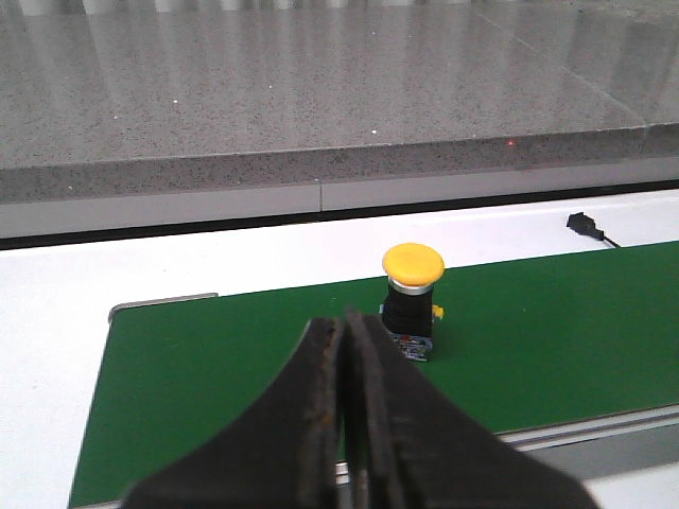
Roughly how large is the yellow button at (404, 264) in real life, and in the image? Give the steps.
True span ≈ 3.5 cm
Endpoints: (383, 264), (444, 264)
Span in pixels = 444 − 383 = 61 px
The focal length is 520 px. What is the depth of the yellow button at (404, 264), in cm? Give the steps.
Distance = focal length × true span / span in pixels = 520 × 3.5 / 61 = 29.8 cm
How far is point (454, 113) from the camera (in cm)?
62.2
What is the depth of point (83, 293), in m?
0.506
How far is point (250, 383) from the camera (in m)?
0.333
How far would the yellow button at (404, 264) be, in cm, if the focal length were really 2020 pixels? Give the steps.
Distance = focal length × true span / span in pixels = 2020 × 3.5 / 61 = 115.9 cm
